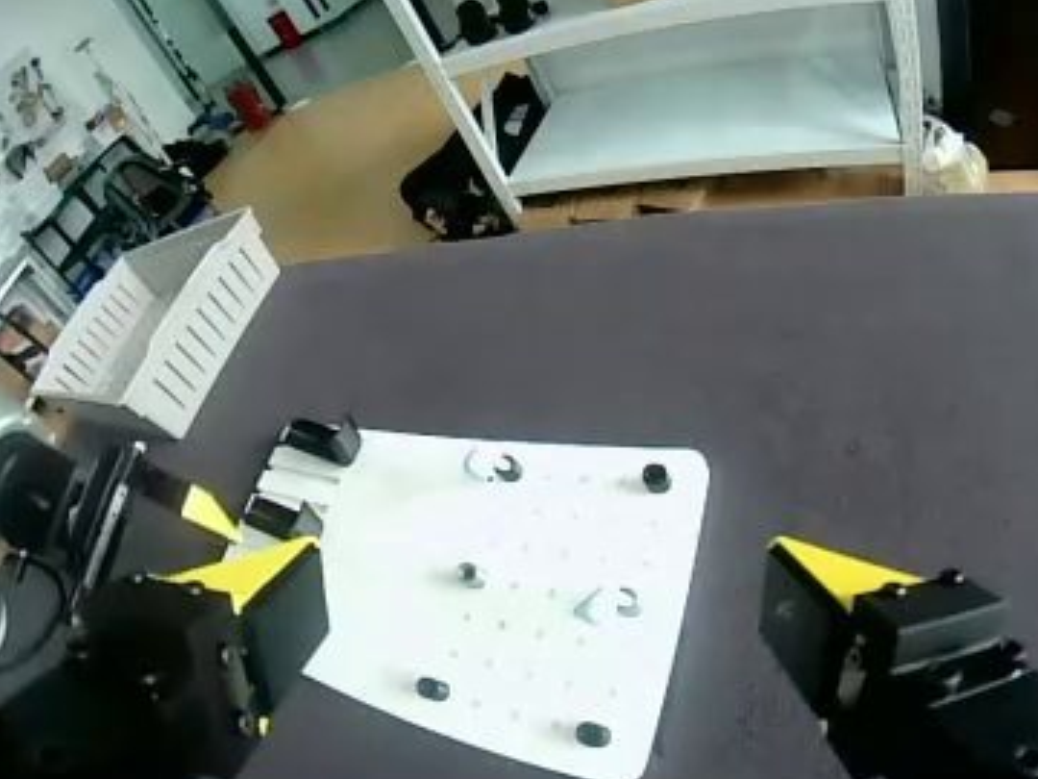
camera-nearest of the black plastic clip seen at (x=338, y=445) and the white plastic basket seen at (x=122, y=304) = the black plastic clip
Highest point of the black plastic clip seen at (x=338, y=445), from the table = 3.4 cm
